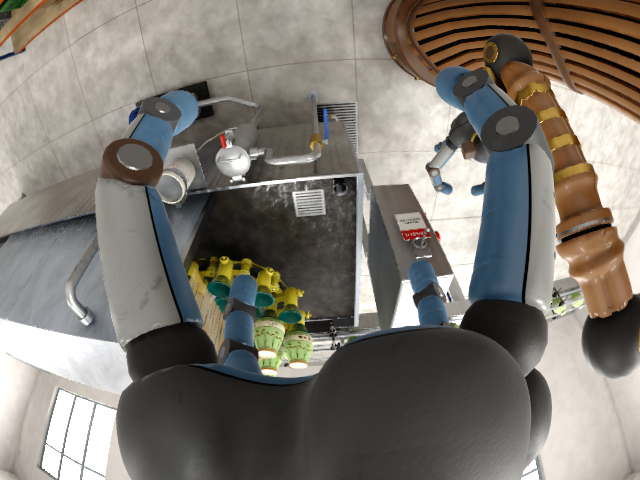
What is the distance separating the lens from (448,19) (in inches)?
30.08

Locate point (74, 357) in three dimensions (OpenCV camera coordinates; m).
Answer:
(-0.793, 0.380, 0.574)

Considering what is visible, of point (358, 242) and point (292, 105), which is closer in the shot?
point (358, 242)

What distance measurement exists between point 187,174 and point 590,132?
2.958 metres

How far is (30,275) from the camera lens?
2.463 ft

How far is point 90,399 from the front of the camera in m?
3.095

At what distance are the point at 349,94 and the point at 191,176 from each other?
1032mm

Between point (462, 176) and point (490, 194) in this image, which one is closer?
point (490, 194)

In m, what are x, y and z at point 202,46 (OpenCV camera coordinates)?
(-0.651, -1.073, 1.158)

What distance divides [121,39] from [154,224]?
1.910m

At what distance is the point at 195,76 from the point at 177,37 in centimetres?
27.5

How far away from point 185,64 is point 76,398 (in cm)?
589.9

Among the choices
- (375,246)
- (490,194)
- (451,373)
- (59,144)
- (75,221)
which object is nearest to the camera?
(451,373)

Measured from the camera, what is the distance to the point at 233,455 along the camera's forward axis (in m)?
0.036

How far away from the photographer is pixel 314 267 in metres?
1.339

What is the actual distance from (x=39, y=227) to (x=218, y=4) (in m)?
1.684

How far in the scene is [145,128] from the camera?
81 millimetres

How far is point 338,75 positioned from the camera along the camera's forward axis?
1336 mm

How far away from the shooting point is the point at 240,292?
20.2cm

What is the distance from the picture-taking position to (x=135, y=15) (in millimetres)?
938

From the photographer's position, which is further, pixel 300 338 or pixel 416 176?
pixel 416 176

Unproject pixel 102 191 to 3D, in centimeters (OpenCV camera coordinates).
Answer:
(-6.3, -1.4, 6.1)

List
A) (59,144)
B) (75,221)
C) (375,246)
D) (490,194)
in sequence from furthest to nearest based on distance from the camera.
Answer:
(59,144) > (75,221) > (375,246) > (490,194)
